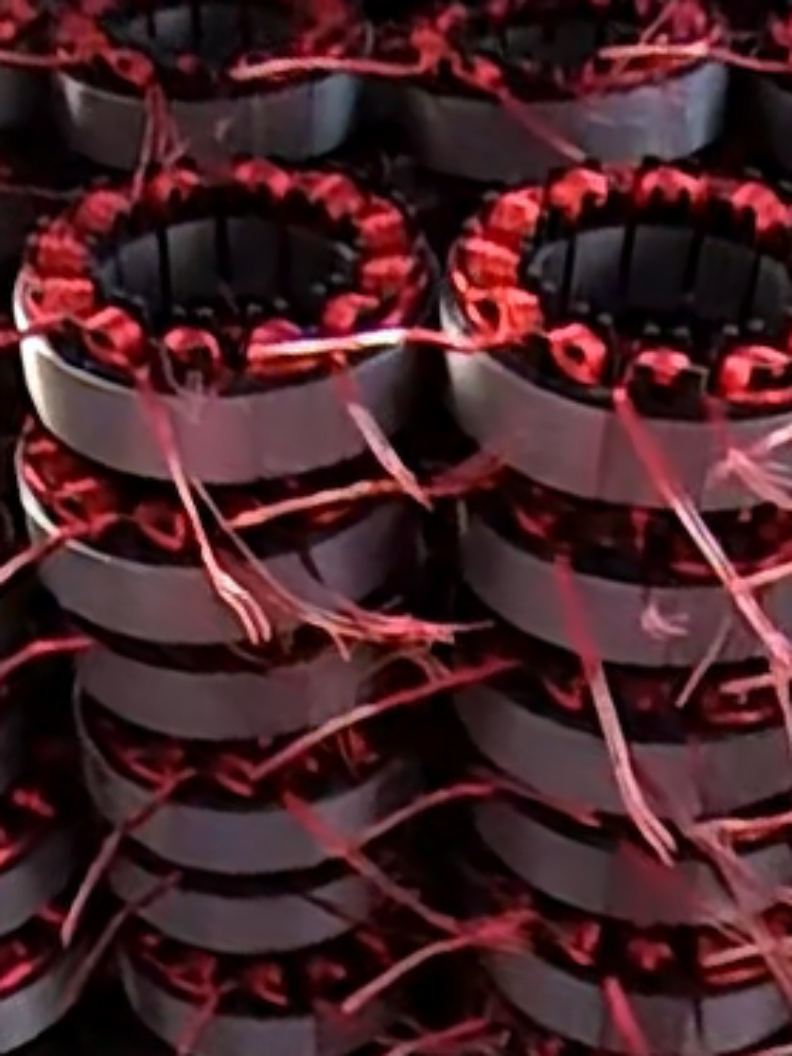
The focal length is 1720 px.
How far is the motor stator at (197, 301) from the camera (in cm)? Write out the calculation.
Edges: (13, 313), (425, 313)
Real span ~ 8.8 cm
Apparent span = 425 - 13 = 412 px
Depth = focal length * real span / apparent span = 1720 * 8.8 / 412 = 36.7 cm
